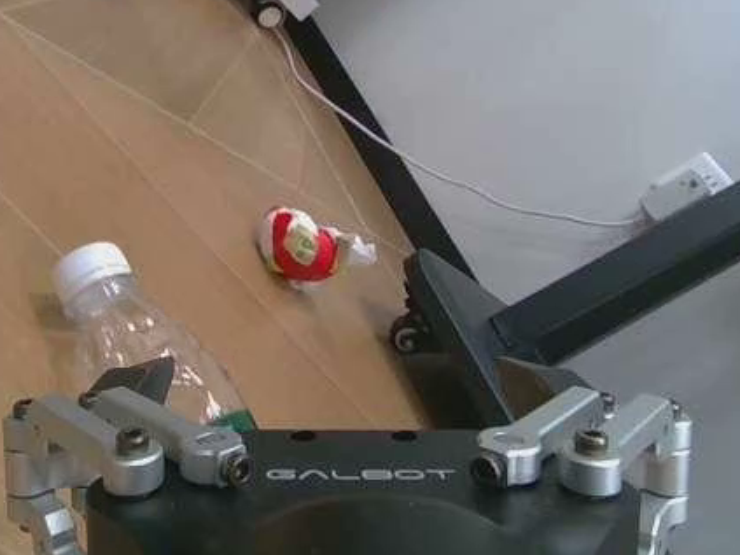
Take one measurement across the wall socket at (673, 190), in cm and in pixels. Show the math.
True size ≈ 12.1 cm
Opposite edges: (642, 206), (722, 166)
Size in pixels = √((722 − 642)² + (206 − 166)²) = 89 px
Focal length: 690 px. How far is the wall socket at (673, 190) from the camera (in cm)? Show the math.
Distance from the camera = focal length × true size / size in pixels = 690 × 12.1 / 89 = 93.8 cm
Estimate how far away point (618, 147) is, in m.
1.009
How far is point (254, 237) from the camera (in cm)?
56.0
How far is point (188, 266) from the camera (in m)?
0.433
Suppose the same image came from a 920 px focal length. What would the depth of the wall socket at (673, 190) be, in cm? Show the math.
Distance from the camera = focal length × true size / size in pixels = 920 × 12.1 / 89 = 125.1 cm
